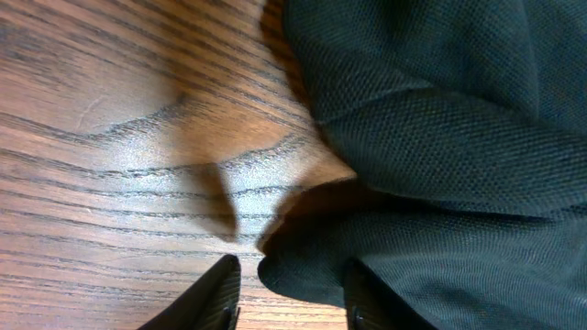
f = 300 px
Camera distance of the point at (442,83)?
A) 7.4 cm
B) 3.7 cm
A
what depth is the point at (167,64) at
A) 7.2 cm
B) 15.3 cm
A
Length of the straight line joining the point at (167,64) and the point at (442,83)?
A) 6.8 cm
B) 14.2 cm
A
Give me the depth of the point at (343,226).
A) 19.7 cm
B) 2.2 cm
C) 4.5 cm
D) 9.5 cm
D
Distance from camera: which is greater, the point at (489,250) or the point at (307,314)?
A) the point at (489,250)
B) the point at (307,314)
B
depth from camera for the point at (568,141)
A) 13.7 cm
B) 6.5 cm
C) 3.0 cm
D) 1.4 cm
B
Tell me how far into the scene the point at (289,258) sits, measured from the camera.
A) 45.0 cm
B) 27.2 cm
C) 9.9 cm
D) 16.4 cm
C
